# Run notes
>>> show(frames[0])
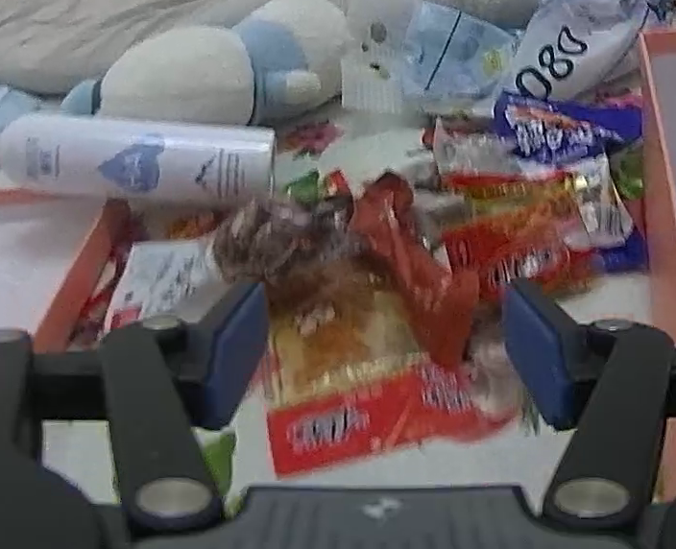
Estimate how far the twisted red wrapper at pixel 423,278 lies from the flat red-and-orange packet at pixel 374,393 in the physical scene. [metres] 0.068 m
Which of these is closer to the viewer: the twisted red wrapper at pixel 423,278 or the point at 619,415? the point at 619,415
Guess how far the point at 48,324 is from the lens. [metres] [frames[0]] 0.427 m
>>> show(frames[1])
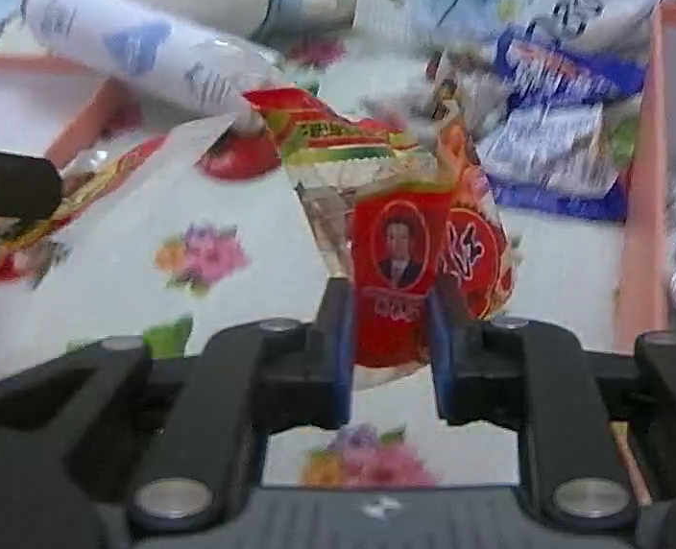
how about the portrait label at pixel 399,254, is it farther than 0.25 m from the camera no
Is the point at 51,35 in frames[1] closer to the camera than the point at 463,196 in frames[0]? no
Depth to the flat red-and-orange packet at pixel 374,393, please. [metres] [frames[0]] 0.368 m
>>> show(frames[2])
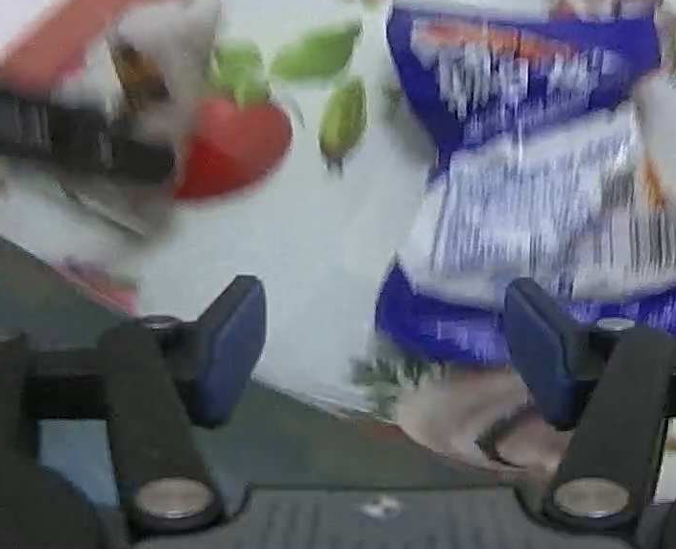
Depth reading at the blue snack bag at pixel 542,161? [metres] 0.216 m
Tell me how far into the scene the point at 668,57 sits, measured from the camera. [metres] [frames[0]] 0.377 m
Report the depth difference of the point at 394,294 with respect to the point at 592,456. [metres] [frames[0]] 0.355 m
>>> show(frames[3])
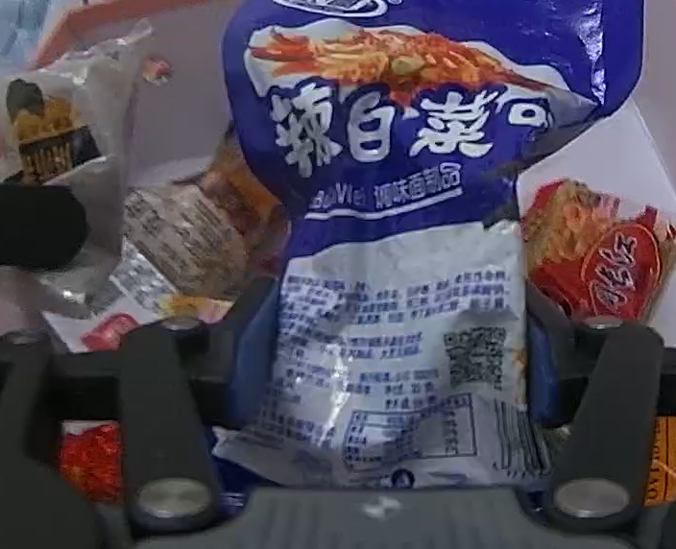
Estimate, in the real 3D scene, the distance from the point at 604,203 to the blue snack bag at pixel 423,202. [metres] 0.202 m
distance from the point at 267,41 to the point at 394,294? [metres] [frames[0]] 0.257 m
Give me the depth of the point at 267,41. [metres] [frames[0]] 0.556 m
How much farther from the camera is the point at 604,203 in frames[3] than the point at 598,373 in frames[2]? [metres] 0.215 m
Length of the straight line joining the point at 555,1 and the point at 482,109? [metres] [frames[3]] 0.035 m
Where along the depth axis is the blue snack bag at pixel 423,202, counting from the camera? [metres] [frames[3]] 0.132 m
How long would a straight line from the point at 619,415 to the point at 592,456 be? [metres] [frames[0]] 0.009 m
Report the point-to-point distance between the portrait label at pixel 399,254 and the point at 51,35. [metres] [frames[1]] 0.438 m
